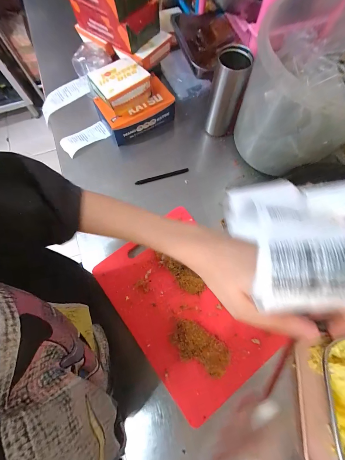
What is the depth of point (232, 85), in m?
0.468
